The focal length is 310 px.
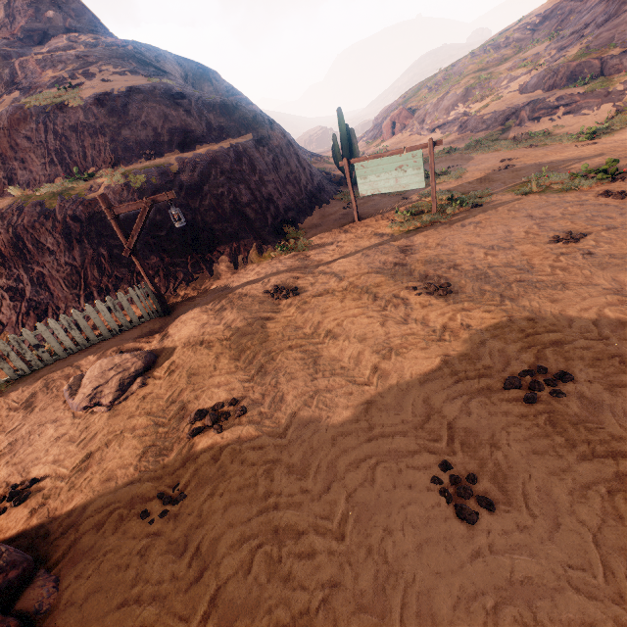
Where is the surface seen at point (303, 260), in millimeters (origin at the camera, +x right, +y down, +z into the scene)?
(-316, -1638, 9617)

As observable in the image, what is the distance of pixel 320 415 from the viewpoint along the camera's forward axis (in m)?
4.20

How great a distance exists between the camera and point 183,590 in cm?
283

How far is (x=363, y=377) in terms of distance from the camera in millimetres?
4586

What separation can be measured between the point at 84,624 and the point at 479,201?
1247 centimetres

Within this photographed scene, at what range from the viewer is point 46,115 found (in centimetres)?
1241

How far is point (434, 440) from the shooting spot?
11.4ft

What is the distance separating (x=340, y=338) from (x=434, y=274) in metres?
2.78

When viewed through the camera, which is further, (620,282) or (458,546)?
(620,282)

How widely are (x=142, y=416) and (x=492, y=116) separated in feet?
95.3

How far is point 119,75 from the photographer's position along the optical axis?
16891 millimetres

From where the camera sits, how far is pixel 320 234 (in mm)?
11461

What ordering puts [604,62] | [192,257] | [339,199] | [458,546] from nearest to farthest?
[458,546] → [192,257] → [339,199] → [604,62]

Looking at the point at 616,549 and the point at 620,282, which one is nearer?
the point at 616,549

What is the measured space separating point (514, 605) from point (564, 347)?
3166 mm

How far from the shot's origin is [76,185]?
10.2 m

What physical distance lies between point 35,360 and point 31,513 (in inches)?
177

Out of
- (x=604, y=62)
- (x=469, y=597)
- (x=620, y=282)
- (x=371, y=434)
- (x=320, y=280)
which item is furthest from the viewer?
(x=604, y=62)

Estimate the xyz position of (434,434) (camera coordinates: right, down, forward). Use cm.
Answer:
(136, 136, 352)

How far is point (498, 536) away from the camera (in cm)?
258

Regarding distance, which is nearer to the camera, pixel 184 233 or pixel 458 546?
pixel 458 546

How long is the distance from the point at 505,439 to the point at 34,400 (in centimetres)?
833

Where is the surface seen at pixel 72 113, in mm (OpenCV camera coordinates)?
(-9587, -7953, 12445)
